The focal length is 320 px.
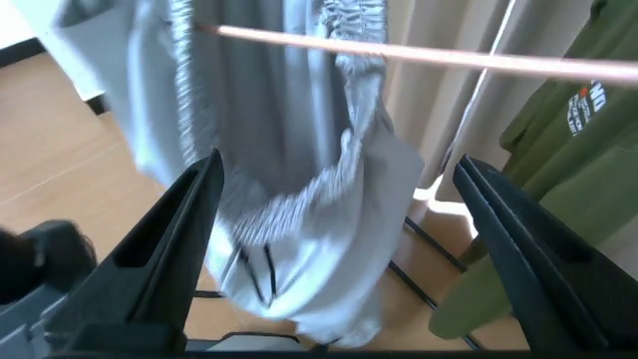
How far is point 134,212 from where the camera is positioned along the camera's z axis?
1230 millimetres

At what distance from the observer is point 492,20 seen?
2.115 feet

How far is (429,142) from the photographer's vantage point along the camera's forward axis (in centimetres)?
100.3

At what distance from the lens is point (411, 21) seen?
736 mm

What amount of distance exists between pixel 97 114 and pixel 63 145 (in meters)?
0.205

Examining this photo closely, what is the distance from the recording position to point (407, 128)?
1017mm

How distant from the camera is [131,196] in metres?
1.271

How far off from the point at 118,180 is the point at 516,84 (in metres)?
1.410

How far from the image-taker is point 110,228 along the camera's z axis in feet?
3.933

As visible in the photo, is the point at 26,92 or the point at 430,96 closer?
the point at 430,96

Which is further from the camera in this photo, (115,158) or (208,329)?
(115,158)

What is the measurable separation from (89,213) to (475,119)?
1.378 m

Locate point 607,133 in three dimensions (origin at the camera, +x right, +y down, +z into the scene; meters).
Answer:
(0.301, -0.048, 0.335)

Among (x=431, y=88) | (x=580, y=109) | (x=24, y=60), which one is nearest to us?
(x=580, y=109)

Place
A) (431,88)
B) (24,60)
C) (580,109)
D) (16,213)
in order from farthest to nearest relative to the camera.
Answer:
(24,60)
(16,213)
(431,88)
(580,109)

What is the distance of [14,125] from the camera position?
1578 millimetres

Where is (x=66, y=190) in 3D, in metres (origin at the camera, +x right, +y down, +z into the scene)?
(-1.030, 0.048, 1.320)

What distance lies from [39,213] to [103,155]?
32.4cm

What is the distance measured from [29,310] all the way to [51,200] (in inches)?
46.58

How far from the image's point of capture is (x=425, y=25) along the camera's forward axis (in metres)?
0.718

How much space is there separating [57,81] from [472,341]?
7.392 feet

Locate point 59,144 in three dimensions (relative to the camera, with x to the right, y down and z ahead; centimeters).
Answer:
(-118.7, -16.2, 147.9)

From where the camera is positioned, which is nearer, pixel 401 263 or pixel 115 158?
pixel 401 263
